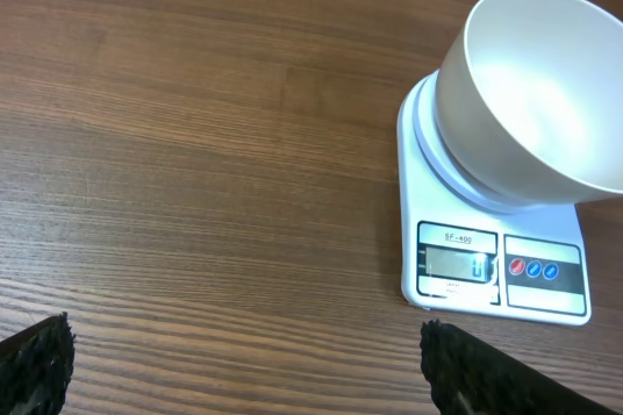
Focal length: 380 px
Taken left-right from the claw, the scale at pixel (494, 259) is located 18 cm to the right.
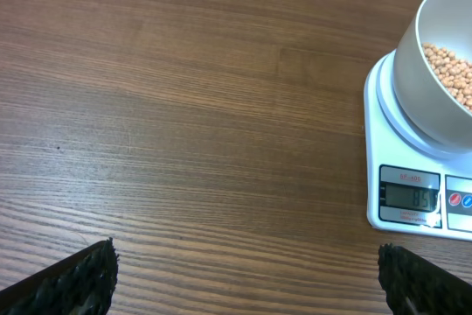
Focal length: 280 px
Taken left-right from the claw, the scale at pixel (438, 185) is located 18 cm to the right.
